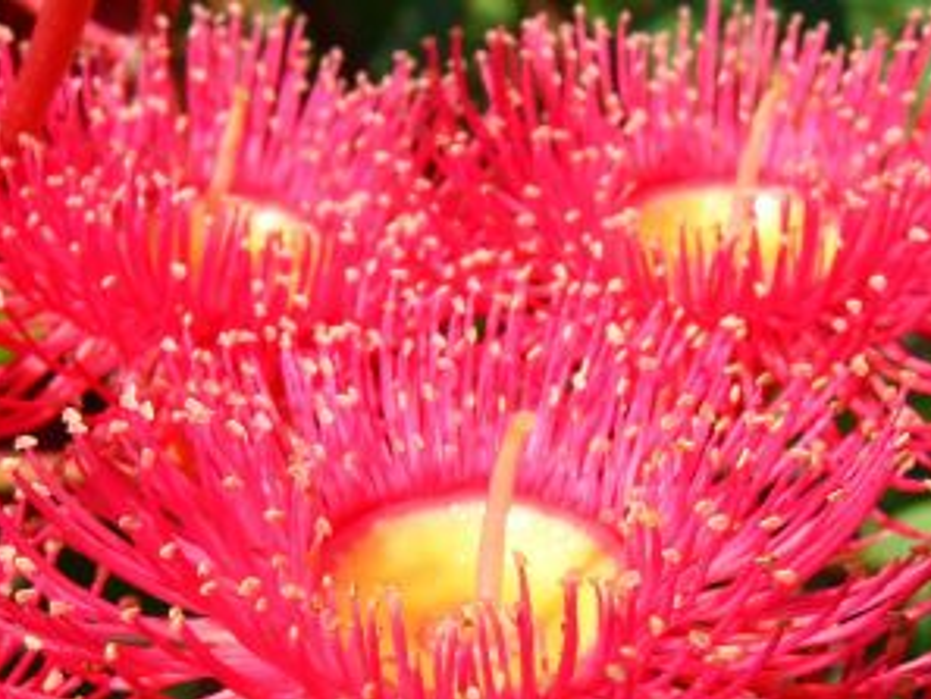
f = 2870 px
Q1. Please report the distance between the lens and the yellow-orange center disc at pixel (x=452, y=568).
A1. 13.2 centimetres

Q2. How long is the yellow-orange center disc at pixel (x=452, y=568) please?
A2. 1.3 centimetres

